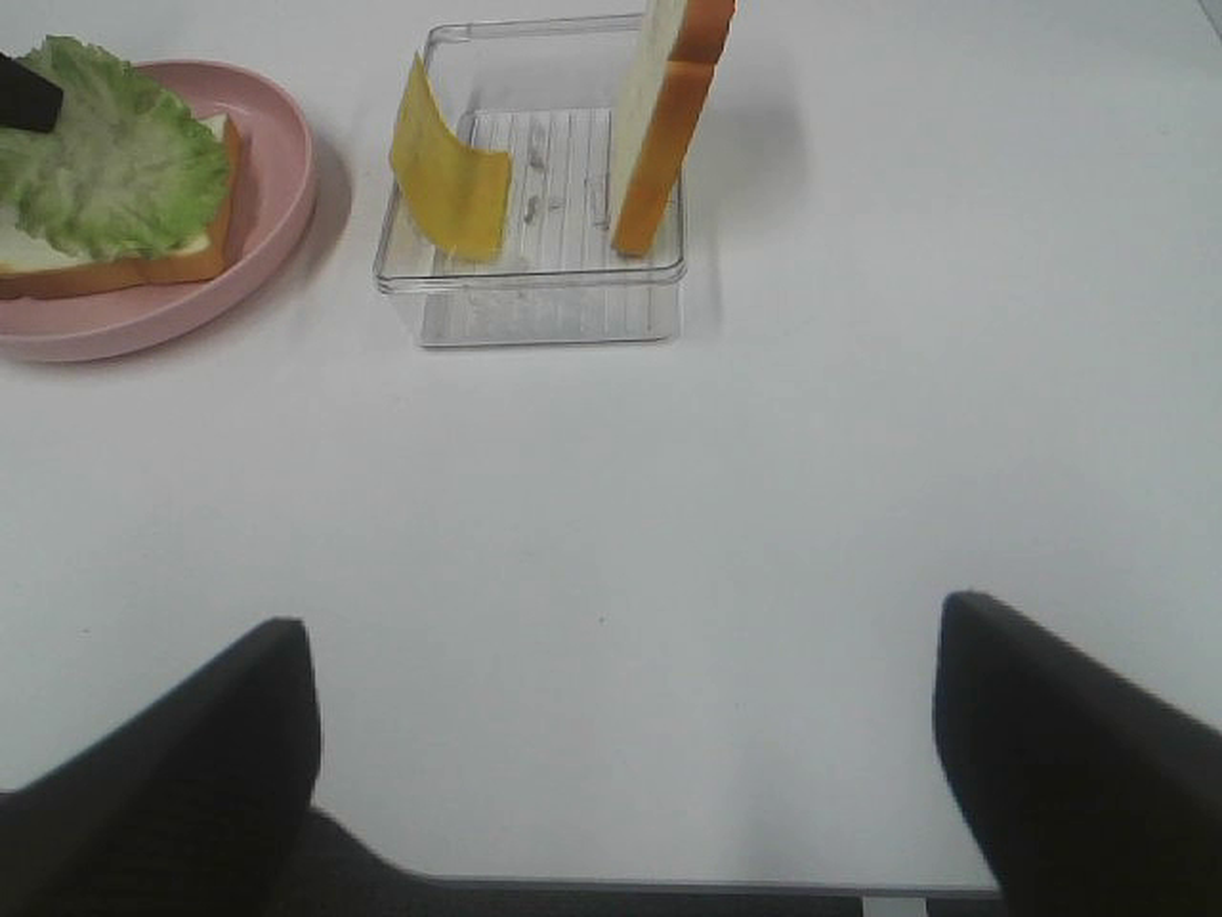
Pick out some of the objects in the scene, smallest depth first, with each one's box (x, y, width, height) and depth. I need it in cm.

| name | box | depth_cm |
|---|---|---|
| bread slice | [609, 0, 126, 256] | 39.6 |
| bread slice | [0, 115, 241, 183] | 45.8 |
| green lettuce leaf | [0, 36, 229, 224] | 47.6 |
| yellow cheese slice | [391, 53, 121, 209] | 48.6 |
| pink plate | [0, 61, 317, 300] | 50.8 |
| clear plastic container | [374, 15, 311, 333] | 53.6 |

